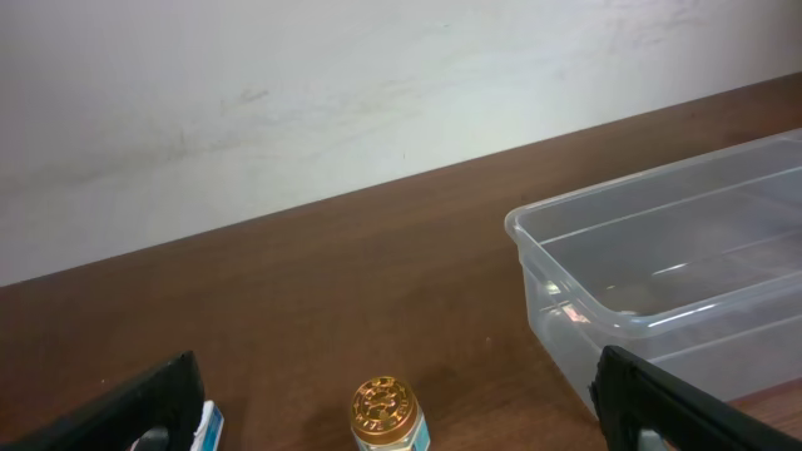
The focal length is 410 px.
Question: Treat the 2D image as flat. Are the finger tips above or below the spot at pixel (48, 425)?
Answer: above

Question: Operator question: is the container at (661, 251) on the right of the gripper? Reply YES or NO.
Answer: YES

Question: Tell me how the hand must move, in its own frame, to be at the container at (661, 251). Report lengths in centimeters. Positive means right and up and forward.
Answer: (21.6, -9.6, 22.5)

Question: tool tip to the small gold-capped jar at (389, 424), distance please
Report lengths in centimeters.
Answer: 14.2

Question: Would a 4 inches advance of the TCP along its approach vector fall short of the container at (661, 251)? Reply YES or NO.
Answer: YES

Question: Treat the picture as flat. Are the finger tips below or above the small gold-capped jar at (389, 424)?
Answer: above

